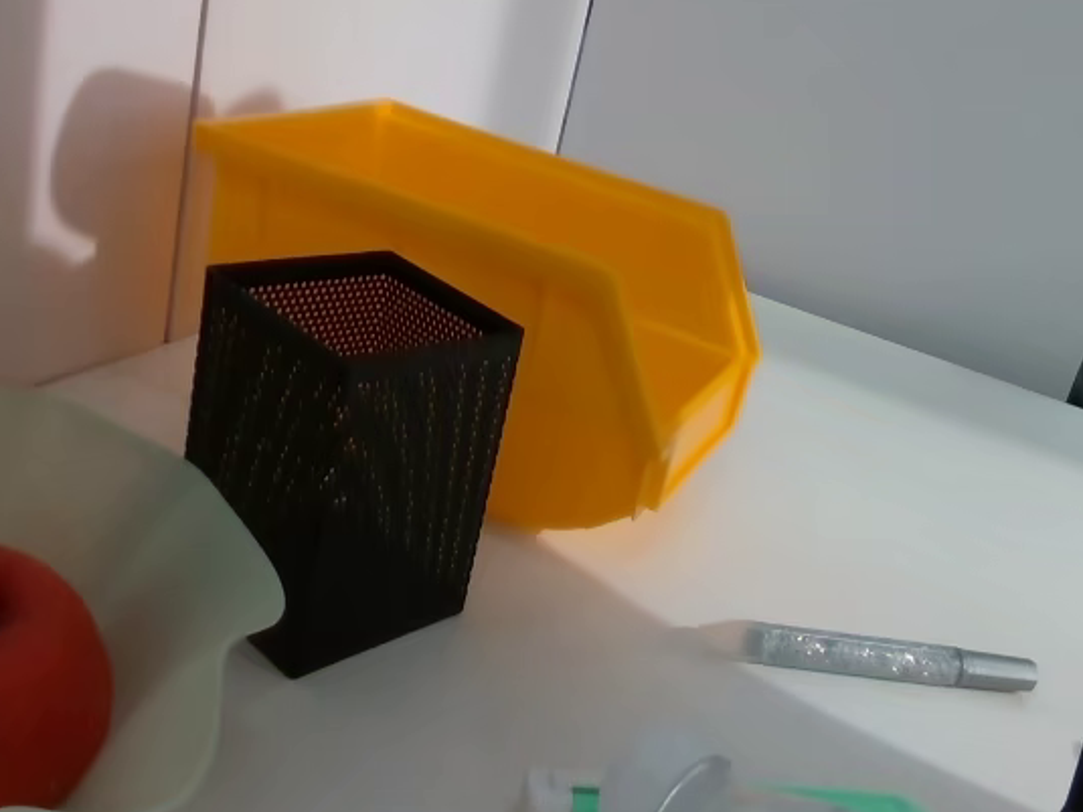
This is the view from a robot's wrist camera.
> need width of the pen holder located at (x=353, y=381)
Measure in cm.
9.6 cm
> How long do you think the pen holder located at (x=353, y=381) is? Measure in cm.
13.7 cm
